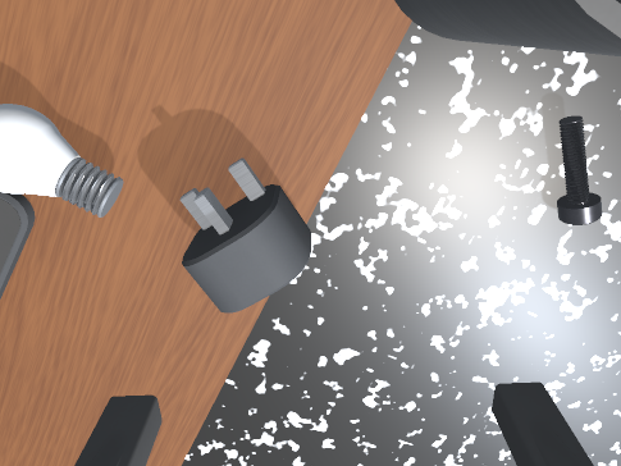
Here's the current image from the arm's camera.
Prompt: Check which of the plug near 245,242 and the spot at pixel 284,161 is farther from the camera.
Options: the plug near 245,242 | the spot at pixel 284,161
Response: the spot at pixel 284,161

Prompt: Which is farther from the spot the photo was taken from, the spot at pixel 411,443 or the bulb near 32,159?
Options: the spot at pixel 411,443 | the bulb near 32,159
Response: the spot at pixel 411,443

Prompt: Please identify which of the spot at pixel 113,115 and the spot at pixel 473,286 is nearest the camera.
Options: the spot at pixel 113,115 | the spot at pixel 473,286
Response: the spot at pixel 113,115

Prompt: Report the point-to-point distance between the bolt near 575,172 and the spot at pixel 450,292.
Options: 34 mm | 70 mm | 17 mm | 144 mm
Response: 70 mm

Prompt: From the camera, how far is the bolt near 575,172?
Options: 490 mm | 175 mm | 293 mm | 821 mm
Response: 175 mm

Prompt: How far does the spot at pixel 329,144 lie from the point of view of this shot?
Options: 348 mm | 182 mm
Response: 182 mm

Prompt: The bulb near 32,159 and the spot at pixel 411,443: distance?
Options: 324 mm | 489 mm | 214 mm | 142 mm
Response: 214 mm

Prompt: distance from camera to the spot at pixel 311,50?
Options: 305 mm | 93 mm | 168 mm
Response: 168 mm

